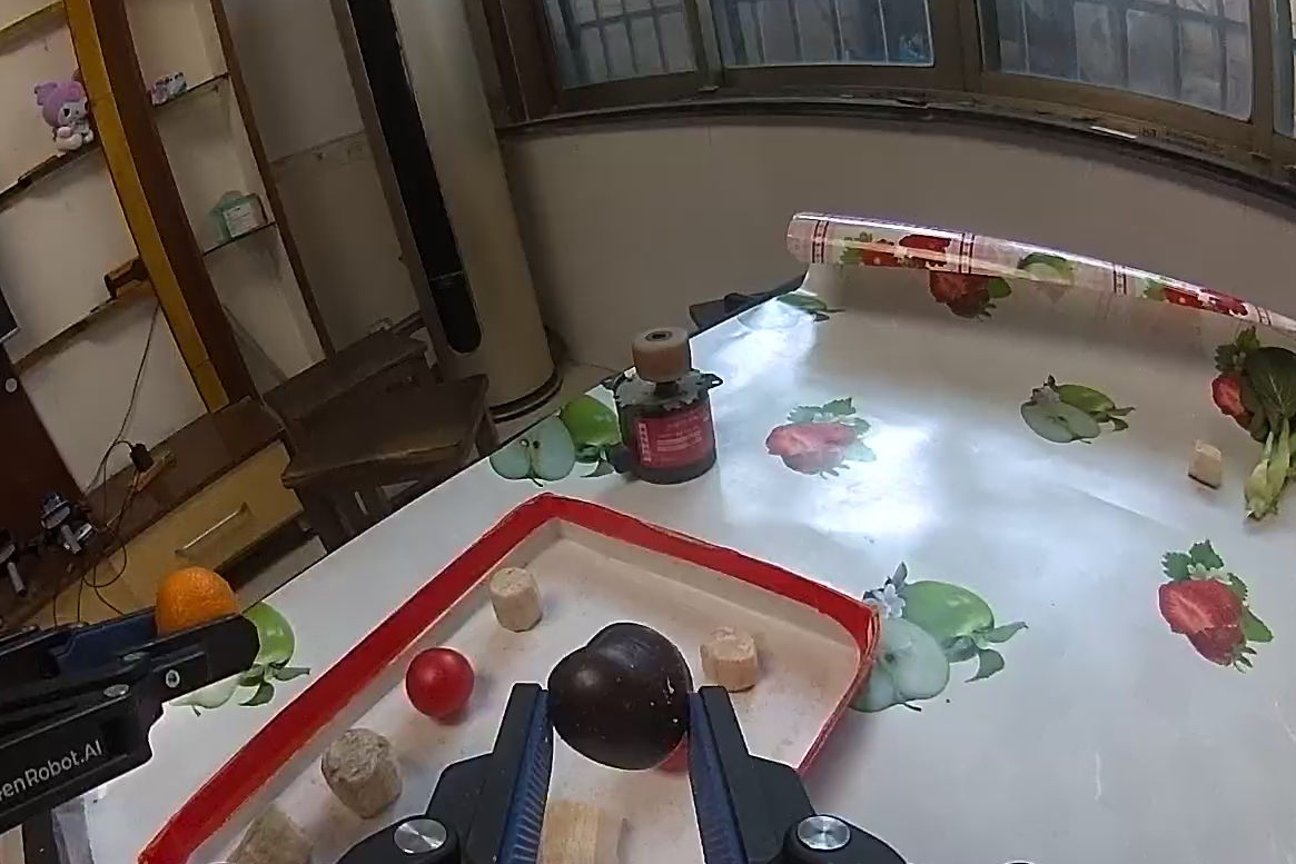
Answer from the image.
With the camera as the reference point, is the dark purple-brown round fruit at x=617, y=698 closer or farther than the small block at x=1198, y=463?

closer

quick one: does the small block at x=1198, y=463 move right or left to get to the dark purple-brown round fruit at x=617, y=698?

left

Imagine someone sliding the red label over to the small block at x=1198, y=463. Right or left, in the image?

right

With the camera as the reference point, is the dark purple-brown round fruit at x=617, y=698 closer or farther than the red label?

closer

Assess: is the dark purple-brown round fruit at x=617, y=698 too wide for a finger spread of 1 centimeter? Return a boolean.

true

